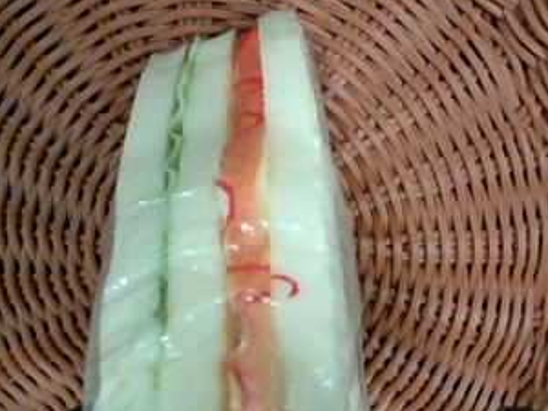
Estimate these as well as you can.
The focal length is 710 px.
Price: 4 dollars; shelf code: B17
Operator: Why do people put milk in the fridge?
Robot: Keeping milk cold slows down the bacteria that make it go sour.
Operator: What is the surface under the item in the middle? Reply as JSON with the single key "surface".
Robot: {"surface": "brown woven wicker"}
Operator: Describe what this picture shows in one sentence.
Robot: A sandwich in clear plastic wrap, with green and orange-red fillings between slices of white bread, lies in a brown woven wicker basket.
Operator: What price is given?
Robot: 4 dollars
Operator: Depth of the point at x=137, y=377 from the viewer? A rough figure will do. Answer in a sentence.
Robot: The camera sees the point at x=137, y=377 at a depth of 140 millimetres.
Operator: Distance, the point at x=262, y=41 to the sandwich at x=232, y=351? A rough figure will do. Reply in plain English.
Robot: Straight-line distance, the point at x=262, y=41 to the sandwich at x=232, y=351: 88 millimetres.
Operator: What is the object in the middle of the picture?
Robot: A wrapped sandwich
